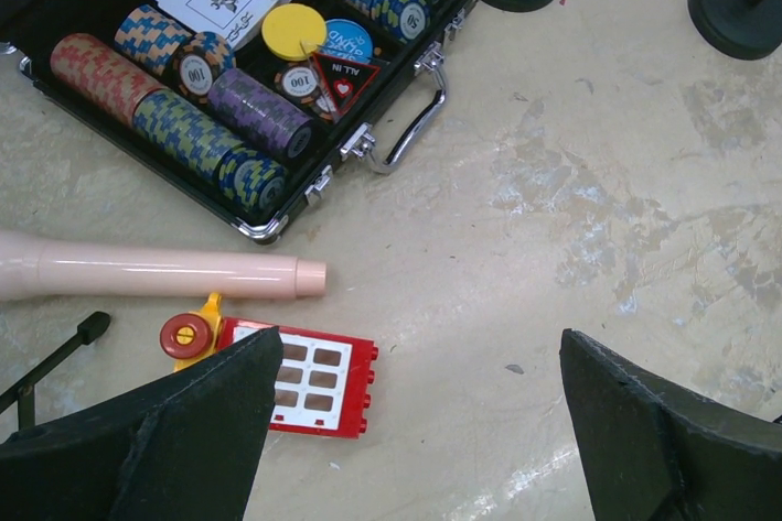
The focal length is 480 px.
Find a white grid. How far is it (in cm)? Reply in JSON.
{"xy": [303, 416], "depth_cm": 29.3}
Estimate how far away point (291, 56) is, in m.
0.370
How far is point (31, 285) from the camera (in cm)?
28.9
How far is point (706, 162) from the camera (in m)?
0.444
